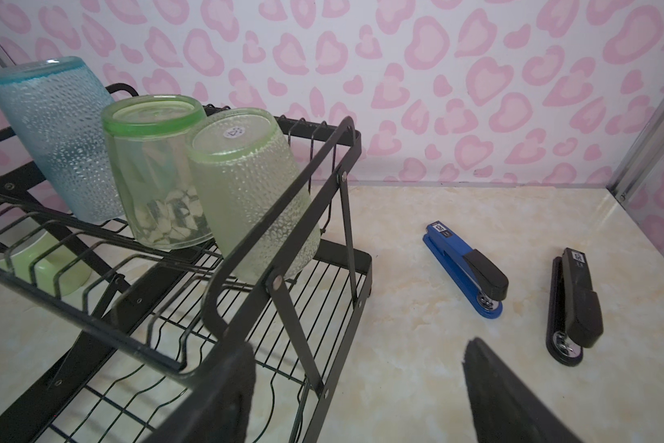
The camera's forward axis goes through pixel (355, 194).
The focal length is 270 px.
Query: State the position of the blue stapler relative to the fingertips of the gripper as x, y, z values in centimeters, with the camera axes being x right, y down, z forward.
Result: (16.4, 4.7, 26.0)
